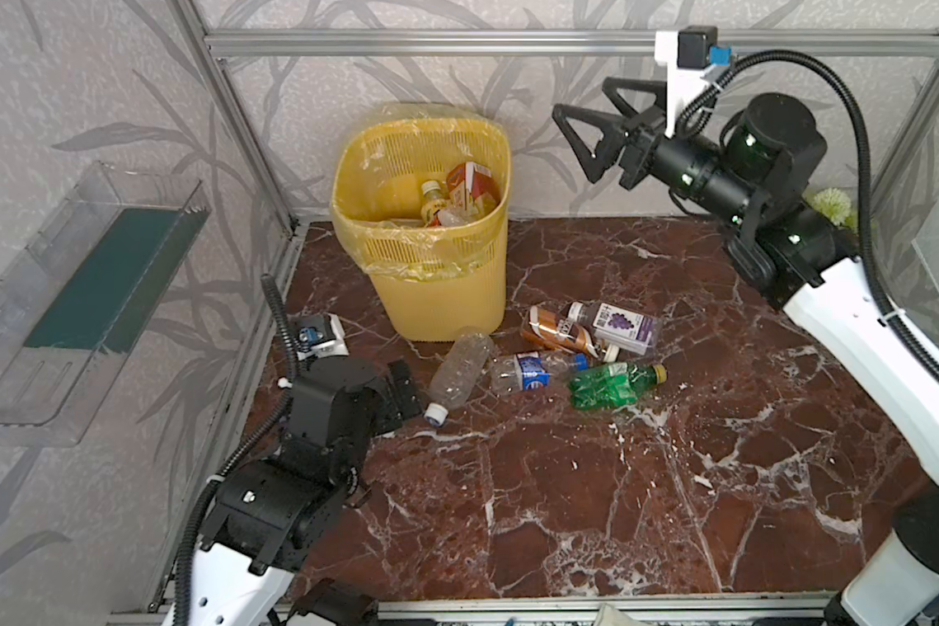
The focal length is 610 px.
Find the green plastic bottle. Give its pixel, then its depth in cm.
(611, 386), 96.4 cm
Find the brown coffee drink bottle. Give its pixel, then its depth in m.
(547, 330), 0.999 m
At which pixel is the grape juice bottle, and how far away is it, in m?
(636, 333), 1.014 m
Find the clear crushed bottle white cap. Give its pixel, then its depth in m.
(461, 374), 0.951 m
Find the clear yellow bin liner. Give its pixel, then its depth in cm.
(425, 185), 101.4 cm
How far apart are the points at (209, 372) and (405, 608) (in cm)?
51.2
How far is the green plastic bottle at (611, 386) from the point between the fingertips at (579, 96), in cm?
51.0
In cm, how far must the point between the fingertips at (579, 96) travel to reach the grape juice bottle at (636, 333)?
50.7
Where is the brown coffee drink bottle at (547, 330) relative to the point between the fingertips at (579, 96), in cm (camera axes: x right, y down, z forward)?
-3.4, 27.0, 39.4
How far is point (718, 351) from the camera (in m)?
1.037
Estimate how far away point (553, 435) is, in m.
0.944
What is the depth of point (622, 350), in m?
1.017
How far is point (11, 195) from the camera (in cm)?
64.2
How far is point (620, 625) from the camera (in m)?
0.765
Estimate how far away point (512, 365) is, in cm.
98.6
